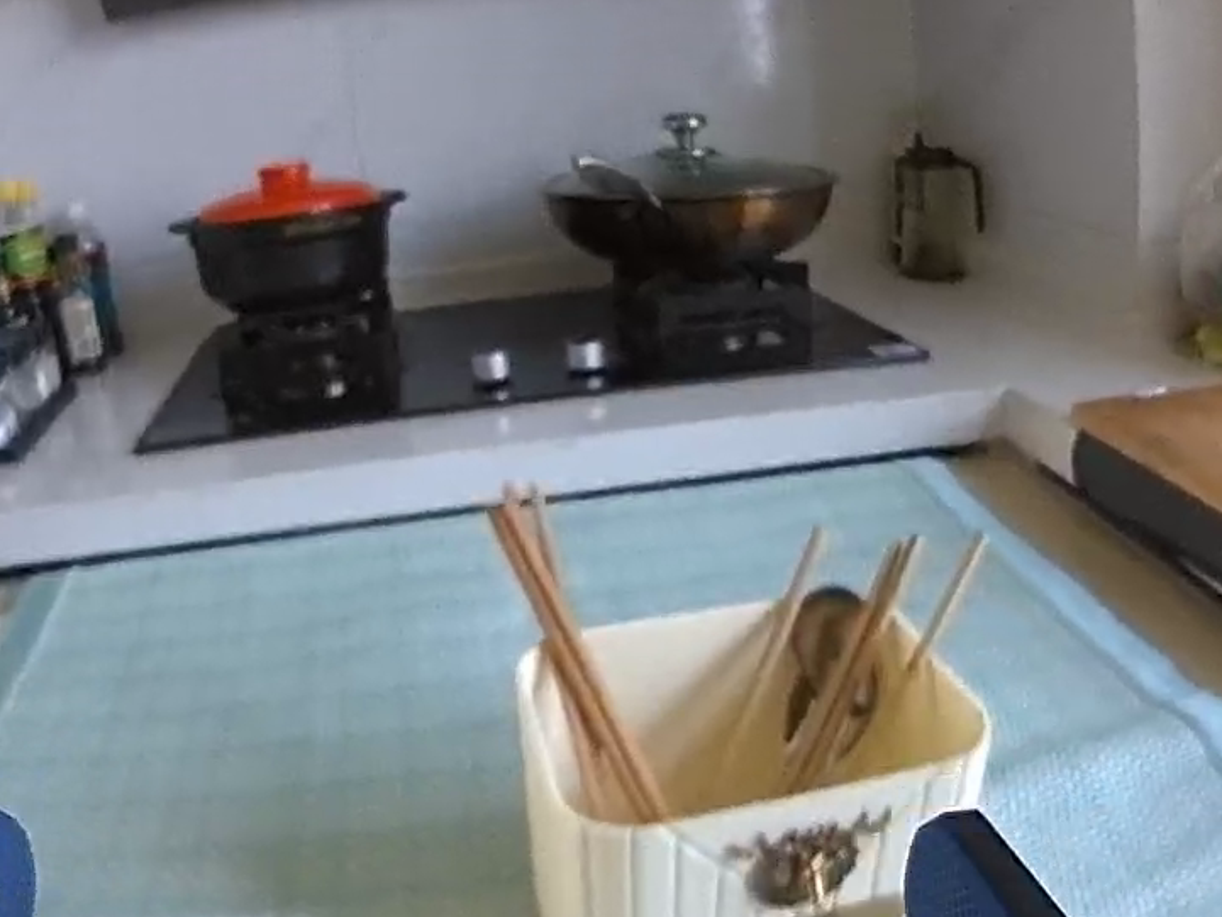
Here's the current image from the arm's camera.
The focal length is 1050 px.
Q: Pushing it toward the image centre, which direction does the red-lidded pot near (297, 239) go: right or left?
A: right
Q: Would the test x > width / 2 evaluate to true for the red-lidded pot near (297, 239)?
A: no
